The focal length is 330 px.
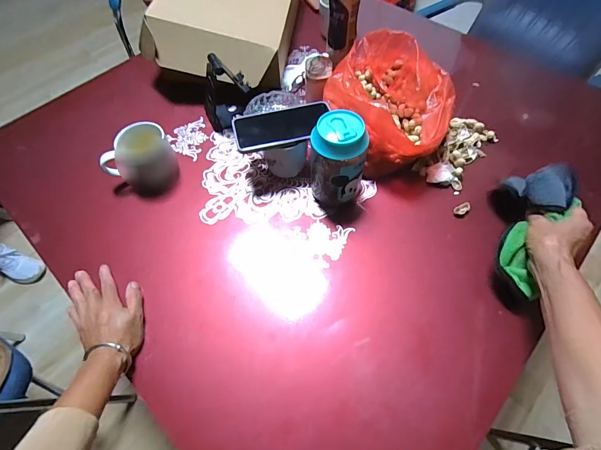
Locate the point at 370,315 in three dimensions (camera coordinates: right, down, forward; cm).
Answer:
(9.9, 12.8, 46.7)

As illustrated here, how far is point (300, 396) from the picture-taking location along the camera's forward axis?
0.42 m

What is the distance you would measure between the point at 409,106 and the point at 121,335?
59.1 centimetres

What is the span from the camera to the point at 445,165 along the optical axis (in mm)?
567

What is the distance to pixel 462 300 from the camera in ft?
1.56

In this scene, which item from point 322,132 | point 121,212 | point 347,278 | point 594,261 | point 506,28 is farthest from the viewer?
point 594,261

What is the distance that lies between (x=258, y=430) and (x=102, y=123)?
0.65 m

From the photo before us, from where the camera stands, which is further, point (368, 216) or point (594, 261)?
point (594, 261)

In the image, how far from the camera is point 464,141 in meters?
0.60

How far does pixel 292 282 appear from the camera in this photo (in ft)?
1.61

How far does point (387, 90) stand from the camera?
2.018 ft

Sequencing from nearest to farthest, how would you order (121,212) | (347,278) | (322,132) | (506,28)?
(322,132) < (347,278) < (121,212) < (506,28)

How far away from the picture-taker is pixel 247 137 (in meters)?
0.52

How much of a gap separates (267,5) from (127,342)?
0.71 m

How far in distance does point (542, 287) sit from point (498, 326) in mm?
91

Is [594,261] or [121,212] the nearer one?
[121,212]

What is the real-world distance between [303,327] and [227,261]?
154mm

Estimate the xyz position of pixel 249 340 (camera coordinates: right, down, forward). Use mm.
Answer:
(-70, 158, 448)

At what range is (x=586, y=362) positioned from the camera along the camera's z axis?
12.27 inches

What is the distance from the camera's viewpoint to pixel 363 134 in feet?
1.48

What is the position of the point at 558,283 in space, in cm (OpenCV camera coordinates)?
(29.3, 6.7, 37.3)

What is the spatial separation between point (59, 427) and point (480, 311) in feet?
1.67
